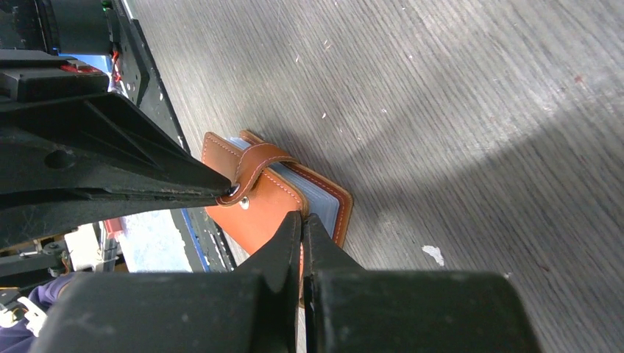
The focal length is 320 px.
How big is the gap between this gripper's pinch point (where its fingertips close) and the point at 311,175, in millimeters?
29

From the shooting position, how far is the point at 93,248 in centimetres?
88.6

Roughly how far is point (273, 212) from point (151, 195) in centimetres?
5.9

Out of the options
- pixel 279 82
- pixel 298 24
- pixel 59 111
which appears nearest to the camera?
pixel 59 111

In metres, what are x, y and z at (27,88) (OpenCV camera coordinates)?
(-0.109, -0.036, 0.123)

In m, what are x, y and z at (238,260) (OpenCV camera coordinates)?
(-0.061, 0.070, 0.277)

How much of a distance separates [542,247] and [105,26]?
44.9 cm

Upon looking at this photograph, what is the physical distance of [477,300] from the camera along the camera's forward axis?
3.2 centimetres

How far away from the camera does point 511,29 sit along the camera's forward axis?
0.095 meters

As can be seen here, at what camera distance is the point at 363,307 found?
0.104 feet

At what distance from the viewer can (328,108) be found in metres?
0.159

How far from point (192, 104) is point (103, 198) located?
0.534 ft

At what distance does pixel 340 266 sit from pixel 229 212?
12.9 centimetres

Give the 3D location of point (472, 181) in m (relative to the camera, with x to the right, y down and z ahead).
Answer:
(0.059, 0.000, 0.113)

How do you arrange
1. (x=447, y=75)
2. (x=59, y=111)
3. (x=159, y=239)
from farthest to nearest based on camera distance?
(x=159, y=239) → (x=59, y=111) → (x=447, y=75)

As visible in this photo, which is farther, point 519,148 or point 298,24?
point 298,24

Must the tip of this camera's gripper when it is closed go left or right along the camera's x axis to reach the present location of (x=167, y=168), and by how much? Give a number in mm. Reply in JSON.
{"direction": "left", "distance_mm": 67}

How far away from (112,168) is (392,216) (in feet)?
0.401

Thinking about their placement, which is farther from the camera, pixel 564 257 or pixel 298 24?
pixel 298 24

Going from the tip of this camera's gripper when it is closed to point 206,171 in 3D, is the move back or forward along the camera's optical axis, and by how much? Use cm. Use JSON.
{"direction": "forward", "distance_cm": 2.3}

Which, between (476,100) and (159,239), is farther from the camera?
(159,239)

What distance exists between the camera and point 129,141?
0.497 feet

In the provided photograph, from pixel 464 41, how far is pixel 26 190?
0.166 metres

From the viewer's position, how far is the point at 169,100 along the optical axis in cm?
32.7

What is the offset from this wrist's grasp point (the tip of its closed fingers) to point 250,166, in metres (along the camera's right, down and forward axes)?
(-0.028, -0.025, 0.020)

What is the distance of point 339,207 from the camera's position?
15.8 cm

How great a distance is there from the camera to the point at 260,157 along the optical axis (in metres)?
0.169
